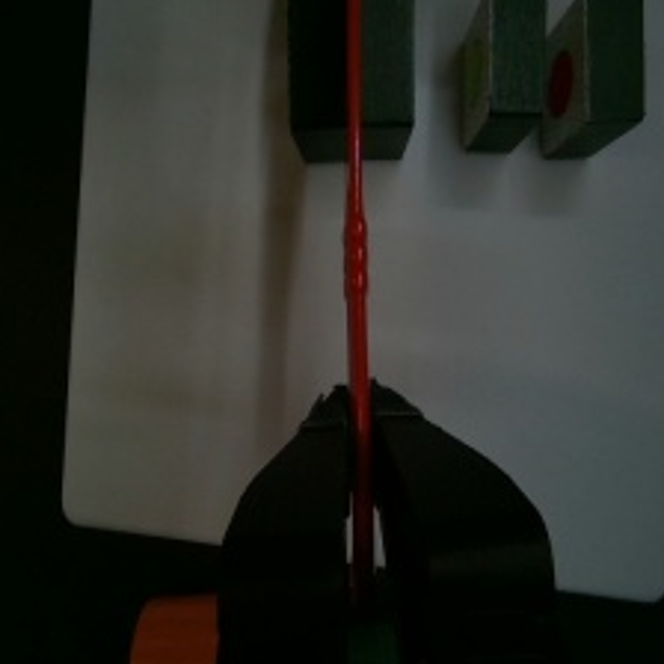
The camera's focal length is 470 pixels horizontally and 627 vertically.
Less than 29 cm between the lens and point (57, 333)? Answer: yep
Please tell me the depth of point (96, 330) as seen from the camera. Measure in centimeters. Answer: around 21.1 cm
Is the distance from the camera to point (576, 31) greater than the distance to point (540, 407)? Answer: nope
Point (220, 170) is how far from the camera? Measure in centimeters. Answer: around 20.9 cm
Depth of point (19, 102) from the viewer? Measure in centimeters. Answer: around 21.1 cm
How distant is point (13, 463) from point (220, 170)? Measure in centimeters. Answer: around 13.9 cm
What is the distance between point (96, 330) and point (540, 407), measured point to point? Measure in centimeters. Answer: around 20.3 cm
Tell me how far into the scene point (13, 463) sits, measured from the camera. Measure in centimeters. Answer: around 21.2 cm
